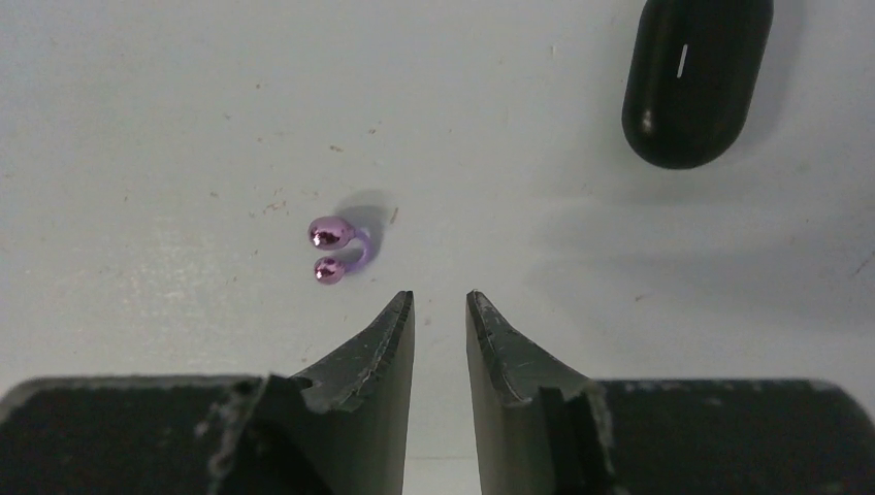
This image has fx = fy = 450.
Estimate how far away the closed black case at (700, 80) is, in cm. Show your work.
Physical span: about 3.9 cm
Opposite edges: (631, 66), (753, 91)
Span in pixels = sqrt((753 - 631)^2 + (91 - 66)^2) = 125 px
Distance = focal length * physical span / span in pixels = 450 * 3.9 / 125 = 14.0 cm
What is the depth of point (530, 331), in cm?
19.3
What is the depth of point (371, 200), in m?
0.190
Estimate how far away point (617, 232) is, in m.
0.178
